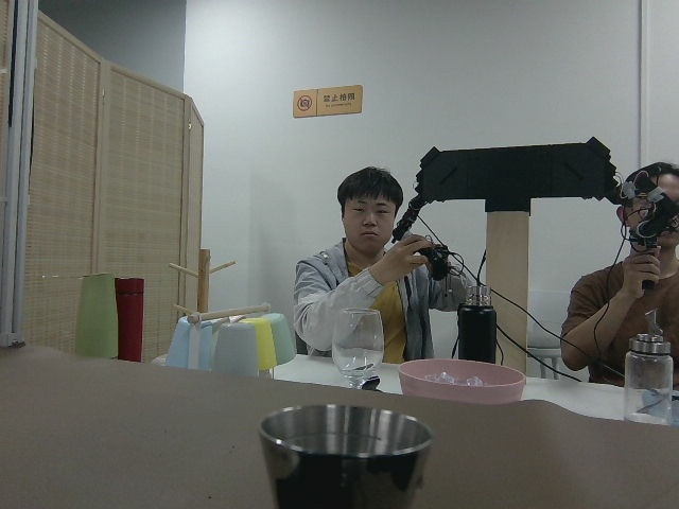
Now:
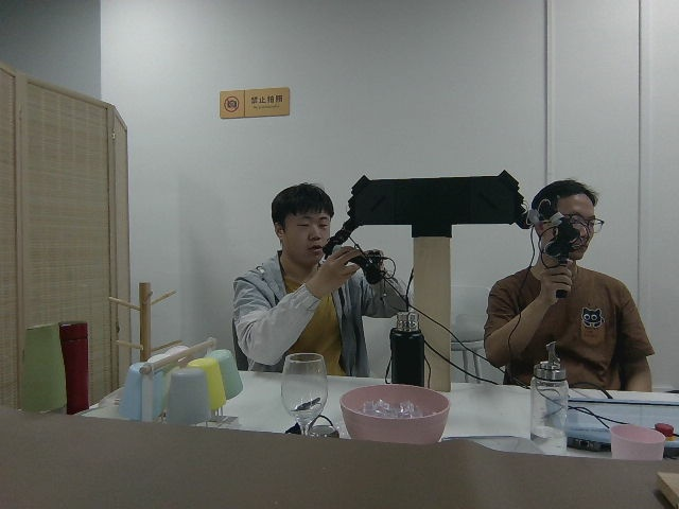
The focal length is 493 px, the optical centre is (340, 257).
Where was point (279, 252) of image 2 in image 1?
[344, 239]
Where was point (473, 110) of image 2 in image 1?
[556, 103]
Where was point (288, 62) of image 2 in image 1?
[361, 60]
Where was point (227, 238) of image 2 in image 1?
[295, 235]
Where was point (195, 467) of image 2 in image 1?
[231, 404]
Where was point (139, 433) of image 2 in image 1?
[180, 376]
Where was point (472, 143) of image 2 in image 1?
[555, 138]
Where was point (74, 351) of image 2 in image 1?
[130, 305]
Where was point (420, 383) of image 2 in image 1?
[491, 361]
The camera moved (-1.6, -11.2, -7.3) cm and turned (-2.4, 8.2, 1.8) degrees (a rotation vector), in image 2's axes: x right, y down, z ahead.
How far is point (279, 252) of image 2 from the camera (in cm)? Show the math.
Same point in image 1: (344, 239)
Lens distortion: small
With the camera's turn undone = (344, 239) rotated by (2.4, -8.2, -1.8) degrees = (272, 219)
Disparity in y = 219 - 252 = -33 px
Pixels from centre = 219 - 257 = -38 px
Depth = (focal length * move down - pixels from centre * move ahead) / disparity = (493 * (-11.2) - (-38) * (-7.3)) / (-33) = (-5521.6 - 277.4) / (-33) = -5799 / (-33) = 175.7 cm
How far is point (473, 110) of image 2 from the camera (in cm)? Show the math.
Same point in image 1: (556, 103)
Lens distortion: small
With the camera's turn undone = (556, 103) rotated by (2.4, -8.2, -1.8) degrees = (474, 83)
Disparity in y = 83 - 110 = -27 px
Pixels from centre = 83 - 257 = -174 px
Depth = (focal length * move down - pixels from centre * move ahead) / disparity = (493 * (-11.2) - (-174) * (-7.3)) / (-27) = (-5521.6 - 1270.2) / (-27) = -6791.8 / (-27) = 251.5 cm
